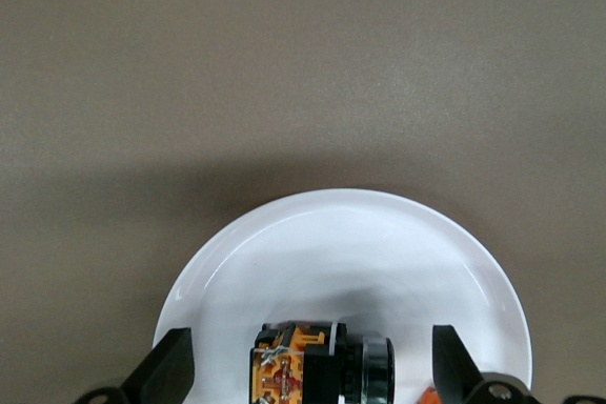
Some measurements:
- Check whether the orange switch seen at (316,368) sits less than 4.6 cm away from the jaw tips. (Y/N)
= Y
